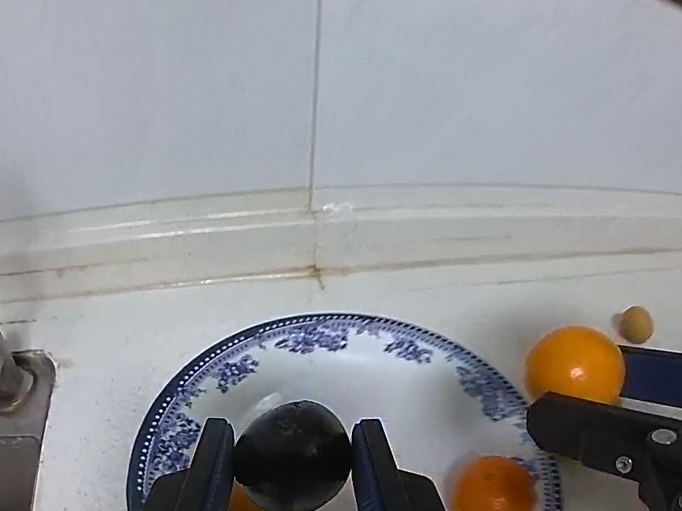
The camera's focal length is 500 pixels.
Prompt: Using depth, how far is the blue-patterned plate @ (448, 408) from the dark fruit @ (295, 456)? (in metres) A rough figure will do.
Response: 0.18

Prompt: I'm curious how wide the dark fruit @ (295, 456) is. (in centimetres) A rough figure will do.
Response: 3

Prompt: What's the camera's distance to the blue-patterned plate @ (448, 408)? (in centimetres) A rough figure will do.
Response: 27

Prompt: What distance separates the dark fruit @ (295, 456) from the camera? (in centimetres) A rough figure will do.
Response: 11

